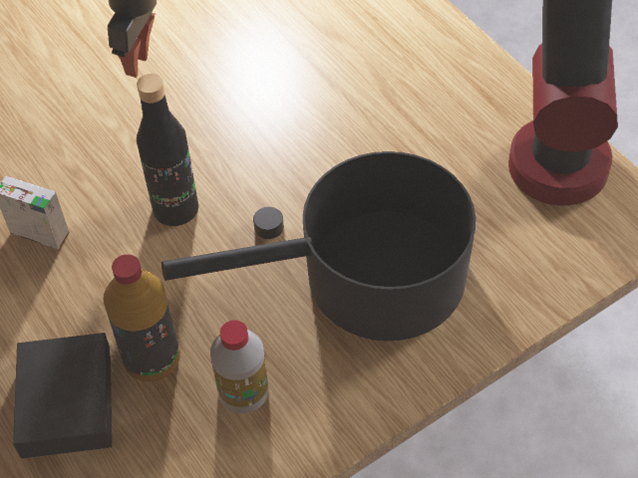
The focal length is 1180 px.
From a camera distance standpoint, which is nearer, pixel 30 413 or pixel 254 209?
pixel 30 413

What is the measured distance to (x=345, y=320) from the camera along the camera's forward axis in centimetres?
138.4

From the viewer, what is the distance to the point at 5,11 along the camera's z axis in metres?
1.751

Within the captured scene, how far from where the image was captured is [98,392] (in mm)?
1322

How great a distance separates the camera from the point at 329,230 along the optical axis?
1484 millimetres

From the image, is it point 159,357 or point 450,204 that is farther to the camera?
point 450,204

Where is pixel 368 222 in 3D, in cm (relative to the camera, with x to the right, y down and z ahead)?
(6.3, -2.1, 149.4)

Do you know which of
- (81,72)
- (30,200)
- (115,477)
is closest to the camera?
(115,477)

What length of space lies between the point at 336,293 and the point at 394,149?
297 mm

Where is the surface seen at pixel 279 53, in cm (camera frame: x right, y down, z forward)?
(-5.6, -26.6, 168.3)

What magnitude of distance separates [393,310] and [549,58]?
1.120 ft

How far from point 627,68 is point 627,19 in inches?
6.86

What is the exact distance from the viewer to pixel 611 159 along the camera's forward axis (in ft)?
4.944

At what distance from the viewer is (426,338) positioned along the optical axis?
1395 millimetres

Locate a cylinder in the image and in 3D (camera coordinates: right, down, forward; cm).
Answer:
[268, 222], at (-6.3, -2.1, 147.8)

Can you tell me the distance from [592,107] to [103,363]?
0.637m

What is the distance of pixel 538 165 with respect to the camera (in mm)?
1501

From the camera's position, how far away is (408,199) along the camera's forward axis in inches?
58.17
